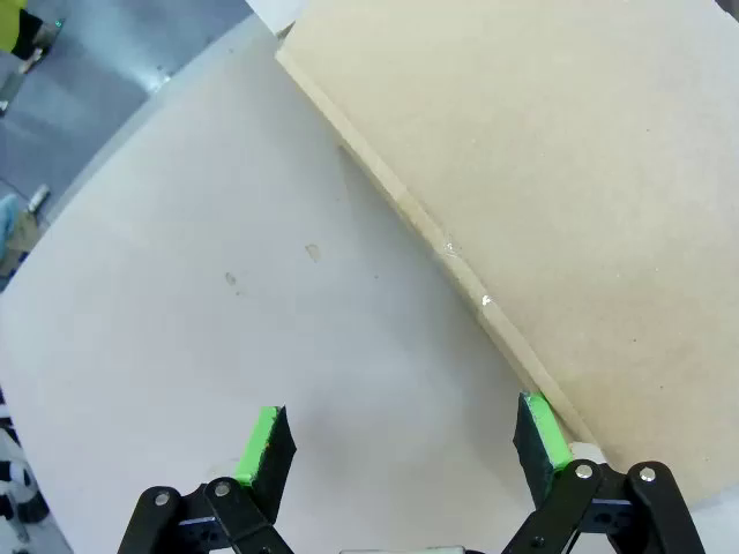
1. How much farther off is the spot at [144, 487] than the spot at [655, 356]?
Estimated 15 cm.
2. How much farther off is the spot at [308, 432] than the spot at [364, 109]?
Estimated 9 cm.
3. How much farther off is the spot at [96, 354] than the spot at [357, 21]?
Estimated 14 cm.
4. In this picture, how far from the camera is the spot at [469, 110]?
The depth is 13 cm.
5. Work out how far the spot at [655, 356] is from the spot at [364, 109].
approx 13 cm
